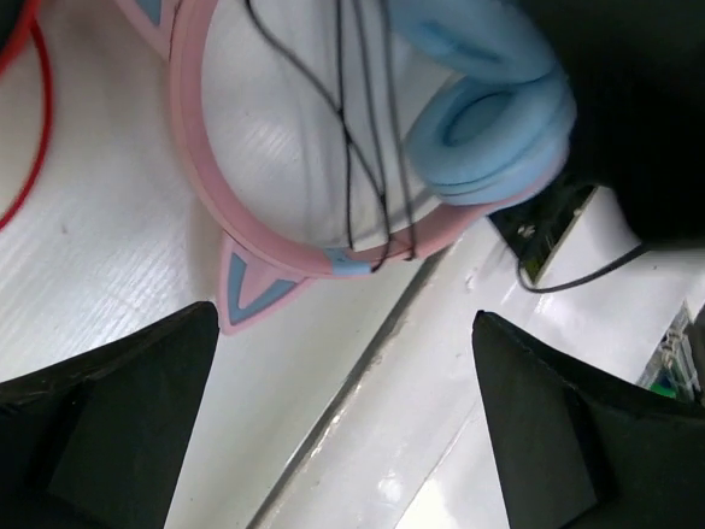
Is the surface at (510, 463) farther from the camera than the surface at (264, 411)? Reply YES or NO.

NO

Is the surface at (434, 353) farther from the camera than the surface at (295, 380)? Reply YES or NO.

YES

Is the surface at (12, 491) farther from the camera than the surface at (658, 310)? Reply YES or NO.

NO

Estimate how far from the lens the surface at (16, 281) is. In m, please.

0.188 m

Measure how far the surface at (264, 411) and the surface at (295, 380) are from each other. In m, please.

0.026 m

